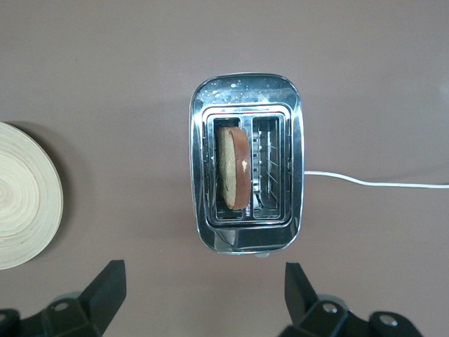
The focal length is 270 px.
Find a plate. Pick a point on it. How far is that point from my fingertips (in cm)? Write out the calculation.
Where the fingertips would meet: at (208, 268), depth ≈ 16.4 cm
Plate: at (30, 182), depth ≈ 54.3 cm
Forward = object depth − fingertip depth = 54.3 − 16.4 = 37.9 cm
Right of the fingertips ≈ -38.5 cm
Down from the fingertips ≈ -3.4 cm
Straight-line distance = √(forward² + right² + down²) = √(37.9² + (-38.5)² + (-3.4)²) = 54.1 cm
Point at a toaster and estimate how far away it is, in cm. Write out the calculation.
Location: (257, 103)
Edge pixels: (246, 73), (246, 253)
Apparent span = 253 − 73 = 180 px
True span ≈ 24.7 cm
Distance from the camera = focal length × true span / apparent span = 270 × 24.7 / 180 = 37.0 cm
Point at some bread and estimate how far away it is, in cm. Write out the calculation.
Location: (234, 154)
Edge pixels: (233, 127), (235, 209)
Apparent span = √((235 − 233)² + (209 − 127)²) = 82 px
True span ≈ 10.1 cm
Distance from the camera = focal length × true span / apparent span = 270 × 10.1 / 82 = 33.3 cm
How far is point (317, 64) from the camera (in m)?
0.523
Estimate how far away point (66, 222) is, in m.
0.571
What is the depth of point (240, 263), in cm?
58.0
